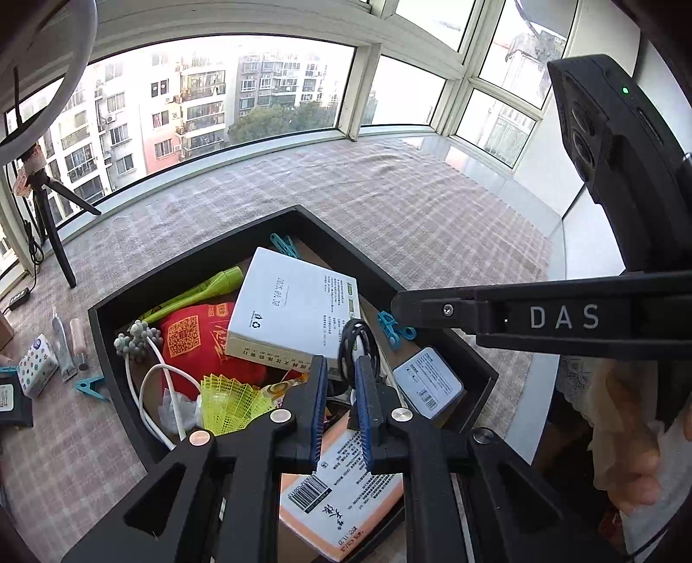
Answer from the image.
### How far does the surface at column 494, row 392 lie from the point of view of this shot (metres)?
Its depth is about 0.289 m.

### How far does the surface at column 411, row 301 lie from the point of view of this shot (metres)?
Its depth is about 0.129 m.

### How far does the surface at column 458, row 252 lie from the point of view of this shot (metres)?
Its depth is about 0.458 m.

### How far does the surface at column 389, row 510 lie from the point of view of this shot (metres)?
Its depth is about 0.153 m.

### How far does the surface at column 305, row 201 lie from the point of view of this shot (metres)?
Its depth is about 0.459 m.

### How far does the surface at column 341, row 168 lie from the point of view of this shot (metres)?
Its depth is about 0.575 m.

